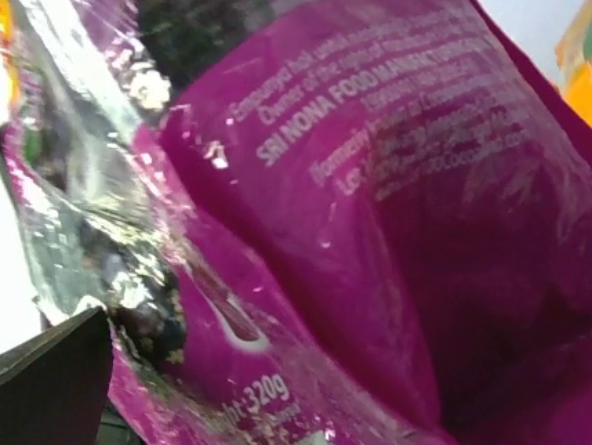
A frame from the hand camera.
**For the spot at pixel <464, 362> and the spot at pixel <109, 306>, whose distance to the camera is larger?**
the spot at pixel <109, 306>

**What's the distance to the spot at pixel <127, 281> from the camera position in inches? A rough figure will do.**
about 5 inches

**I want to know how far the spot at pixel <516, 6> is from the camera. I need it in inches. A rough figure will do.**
about 28 inches

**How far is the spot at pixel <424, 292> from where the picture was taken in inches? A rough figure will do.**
about 3 inches

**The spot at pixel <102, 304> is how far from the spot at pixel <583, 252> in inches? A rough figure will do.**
about 4 inches

